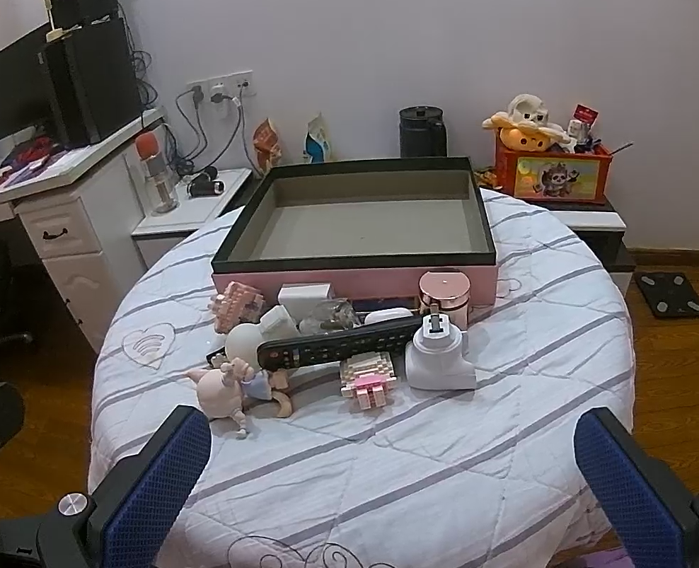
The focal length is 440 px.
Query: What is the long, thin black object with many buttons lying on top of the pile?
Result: It is a remote control.
Query: What's the distance to the desk at (x=434, y=462) from the camera position? Answer in a sentence.
Result: From the look of it, the desk at (x=434, y=462) is 284 millimeters from the camera.
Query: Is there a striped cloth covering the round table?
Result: Yes, the round table is covered with a white cloth that has grey stripes.
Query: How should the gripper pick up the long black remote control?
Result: Grip it across its narrow width near the middle and lift it gently off the pile.
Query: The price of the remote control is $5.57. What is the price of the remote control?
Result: $5.57
